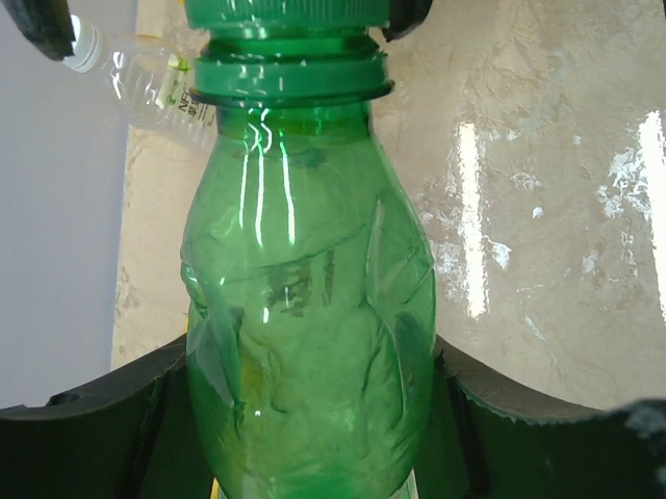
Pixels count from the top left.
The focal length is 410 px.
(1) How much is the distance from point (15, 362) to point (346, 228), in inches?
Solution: 24.5
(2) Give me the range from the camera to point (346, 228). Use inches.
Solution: 2.8
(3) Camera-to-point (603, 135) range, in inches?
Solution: 13.4
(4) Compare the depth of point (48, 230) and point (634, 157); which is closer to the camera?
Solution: point (634, 157)
